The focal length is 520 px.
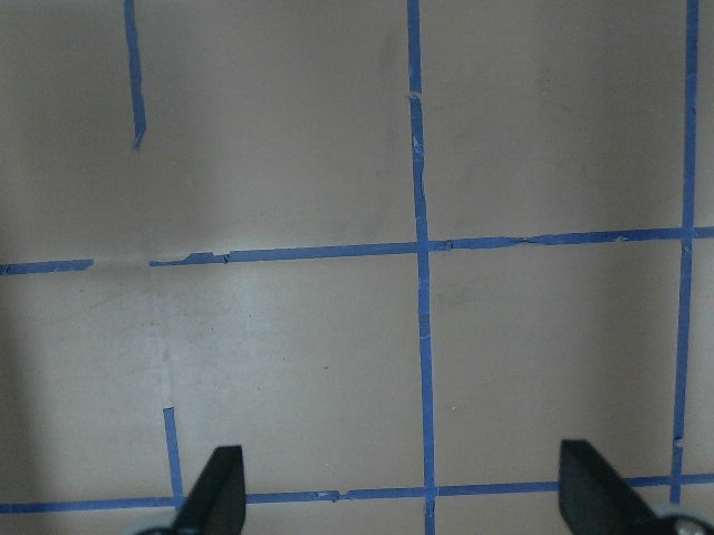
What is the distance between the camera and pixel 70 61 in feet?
1.481

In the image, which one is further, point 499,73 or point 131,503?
point 131,503

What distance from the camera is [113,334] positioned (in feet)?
1.594

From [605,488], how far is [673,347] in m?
0.435

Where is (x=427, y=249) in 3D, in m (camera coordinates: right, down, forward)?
(0.059, -0.014, 0.472)

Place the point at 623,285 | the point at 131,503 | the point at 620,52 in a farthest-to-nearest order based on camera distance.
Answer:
the point at 131,503 → the point at 623,285 → the point at 620,52

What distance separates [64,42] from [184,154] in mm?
140

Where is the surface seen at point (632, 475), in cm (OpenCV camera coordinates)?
(26.2, 20.6, 50.2)

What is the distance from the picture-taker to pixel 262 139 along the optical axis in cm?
46.0

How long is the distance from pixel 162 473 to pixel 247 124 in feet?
1.135

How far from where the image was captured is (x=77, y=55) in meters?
0.451

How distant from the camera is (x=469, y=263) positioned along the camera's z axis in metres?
0.474

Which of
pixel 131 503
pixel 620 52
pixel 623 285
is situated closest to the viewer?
pixel 620 52

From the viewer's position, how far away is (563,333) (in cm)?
48.3

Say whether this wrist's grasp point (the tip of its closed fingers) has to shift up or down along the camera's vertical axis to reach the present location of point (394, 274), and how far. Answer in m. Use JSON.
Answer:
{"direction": "up", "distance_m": 0.050}

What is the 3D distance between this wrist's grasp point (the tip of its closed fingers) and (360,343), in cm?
32.7

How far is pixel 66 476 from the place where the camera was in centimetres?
50.6

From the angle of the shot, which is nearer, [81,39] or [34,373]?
[81,39]

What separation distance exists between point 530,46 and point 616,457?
394 mm

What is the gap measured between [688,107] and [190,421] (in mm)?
541

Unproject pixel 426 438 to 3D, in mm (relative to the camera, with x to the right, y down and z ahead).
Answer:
(61, 168, 498)

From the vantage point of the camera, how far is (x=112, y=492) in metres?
0.508

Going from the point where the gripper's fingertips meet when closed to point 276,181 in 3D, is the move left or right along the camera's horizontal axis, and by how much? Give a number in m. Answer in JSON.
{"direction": "left", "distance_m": 0.089}

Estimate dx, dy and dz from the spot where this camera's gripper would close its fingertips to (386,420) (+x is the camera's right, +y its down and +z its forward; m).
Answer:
(0.012, 0.091, 0.336)

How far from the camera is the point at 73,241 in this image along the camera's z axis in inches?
18.65

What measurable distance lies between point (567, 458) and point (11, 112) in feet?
1.716
